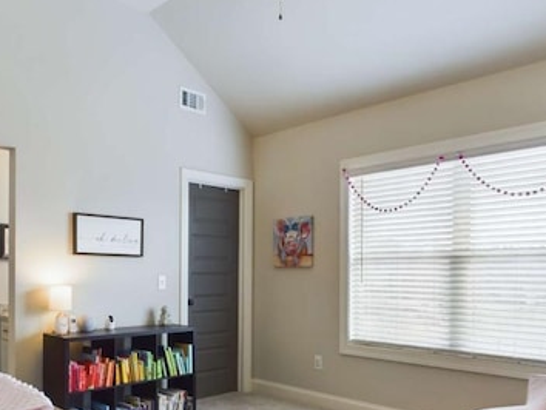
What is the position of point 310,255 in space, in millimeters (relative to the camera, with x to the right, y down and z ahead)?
(335, 466, 4956)

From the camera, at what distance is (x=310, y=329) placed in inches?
193

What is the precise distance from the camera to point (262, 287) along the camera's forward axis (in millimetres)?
5340

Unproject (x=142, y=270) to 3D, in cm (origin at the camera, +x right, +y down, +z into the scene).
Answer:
(-110, 56, 449)

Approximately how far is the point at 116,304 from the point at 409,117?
276 cm

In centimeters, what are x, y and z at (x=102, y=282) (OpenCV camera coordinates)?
(-136, 62, 422)

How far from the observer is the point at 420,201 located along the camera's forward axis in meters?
4.33

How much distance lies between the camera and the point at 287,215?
17.1ft

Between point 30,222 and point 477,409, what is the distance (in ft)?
11.3

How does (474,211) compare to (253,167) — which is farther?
(253,167)

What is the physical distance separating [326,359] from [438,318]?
3.70 feet

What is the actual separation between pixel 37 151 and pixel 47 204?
0.38 metres

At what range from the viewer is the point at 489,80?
4058mm

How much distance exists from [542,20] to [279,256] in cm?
276

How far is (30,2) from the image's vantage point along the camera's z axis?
12.9 ft

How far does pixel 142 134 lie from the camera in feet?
15.1

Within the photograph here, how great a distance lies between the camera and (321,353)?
479cm

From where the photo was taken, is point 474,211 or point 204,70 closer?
point 474,211

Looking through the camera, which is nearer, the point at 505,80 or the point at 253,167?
the point at 505,80

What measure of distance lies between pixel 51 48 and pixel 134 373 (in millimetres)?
2498

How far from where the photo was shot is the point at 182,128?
493 centimetres
